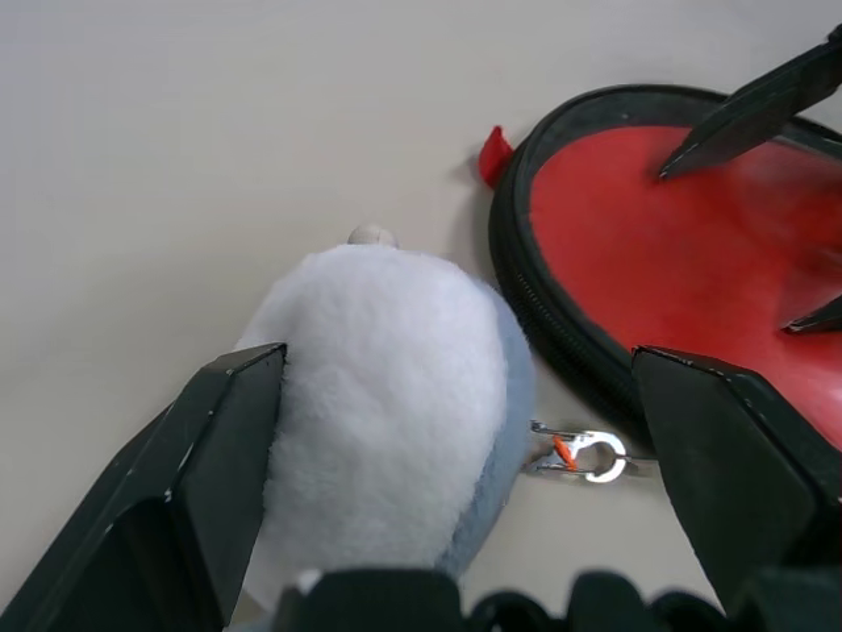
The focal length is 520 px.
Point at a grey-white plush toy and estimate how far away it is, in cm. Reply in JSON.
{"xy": [395, 395], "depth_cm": 8.7}
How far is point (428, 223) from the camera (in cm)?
20.4
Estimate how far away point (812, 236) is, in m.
0.207
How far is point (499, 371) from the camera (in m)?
0.095
